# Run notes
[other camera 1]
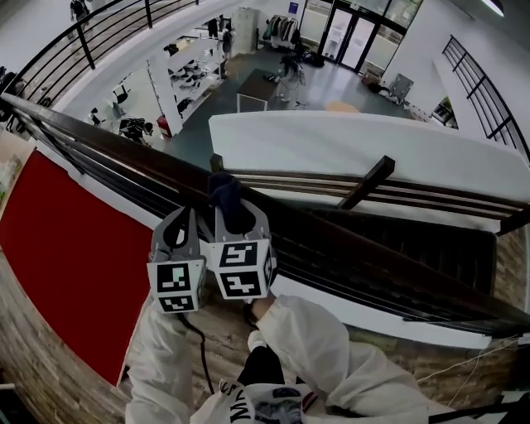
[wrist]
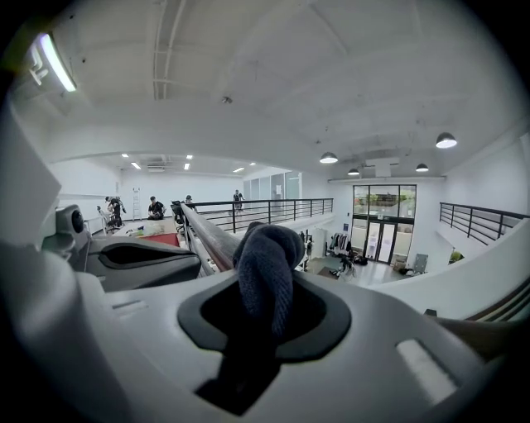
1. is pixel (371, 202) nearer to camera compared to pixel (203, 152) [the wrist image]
No.
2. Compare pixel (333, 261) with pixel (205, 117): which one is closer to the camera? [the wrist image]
Pixel (205, 117).
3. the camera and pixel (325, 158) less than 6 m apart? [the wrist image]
Yes.
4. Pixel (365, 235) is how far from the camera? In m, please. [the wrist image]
About 6.07 m.
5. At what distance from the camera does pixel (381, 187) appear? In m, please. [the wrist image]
About 5.28 m.
